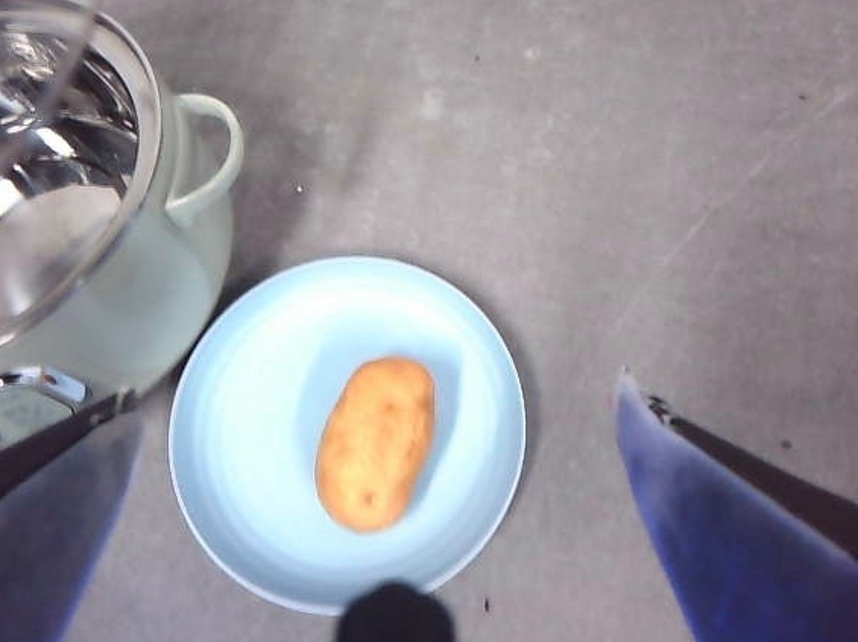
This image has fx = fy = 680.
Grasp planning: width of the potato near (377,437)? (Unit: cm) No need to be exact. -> 5cm
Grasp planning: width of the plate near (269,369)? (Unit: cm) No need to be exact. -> 20cm
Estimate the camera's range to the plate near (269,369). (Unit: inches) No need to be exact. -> 17in
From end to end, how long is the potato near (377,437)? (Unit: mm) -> 90mm
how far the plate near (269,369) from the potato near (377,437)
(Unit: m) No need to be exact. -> 0.10m
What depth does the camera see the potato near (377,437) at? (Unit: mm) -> 348mm
